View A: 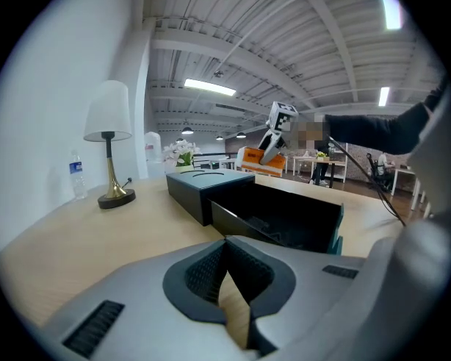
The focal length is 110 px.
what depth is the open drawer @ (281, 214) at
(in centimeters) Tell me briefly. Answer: The camera is 20.1 cm from the open drawer @ (281, 214).
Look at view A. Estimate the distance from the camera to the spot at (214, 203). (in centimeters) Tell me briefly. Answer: That's 15.7 cm.
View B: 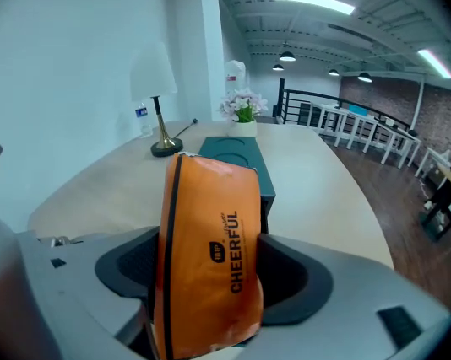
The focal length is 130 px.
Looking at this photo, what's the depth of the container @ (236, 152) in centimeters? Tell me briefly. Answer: The container @ (236, 152) sits about 29.8 cm away.
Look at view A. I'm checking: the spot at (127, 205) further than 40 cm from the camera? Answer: Nope.
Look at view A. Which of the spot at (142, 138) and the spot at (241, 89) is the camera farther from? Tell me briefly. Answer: The spot at (241, 89), it's more distant.
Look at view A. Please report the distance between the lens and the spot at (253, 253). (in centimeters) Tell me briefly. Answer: It's 7.1 cm away.
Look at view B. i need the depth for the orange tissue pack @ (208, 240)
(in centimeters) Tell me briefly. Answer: I'd say 9.0 cm.
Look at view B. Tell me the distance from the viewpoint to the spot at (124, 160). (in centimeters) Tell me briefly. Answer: Roughly 41.8 cm.
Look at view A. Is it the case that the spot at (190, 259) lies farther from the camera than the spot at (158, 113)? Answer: Nope.
